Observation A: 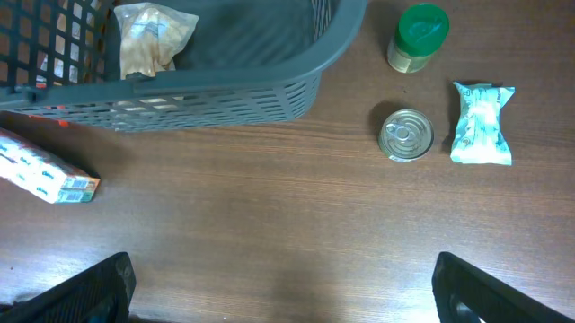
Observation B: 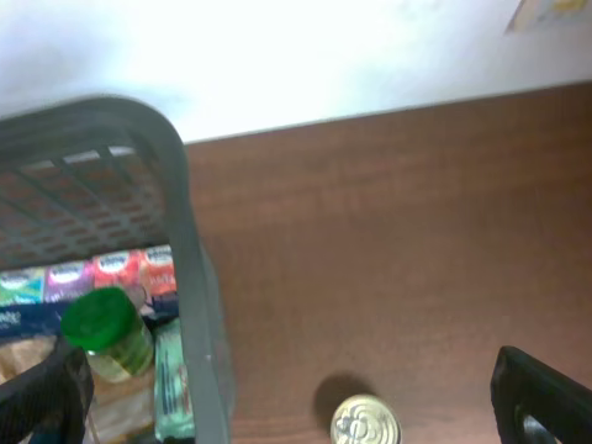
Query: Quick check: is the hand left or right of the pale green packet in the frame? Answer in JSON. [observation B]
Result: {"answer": "right"}
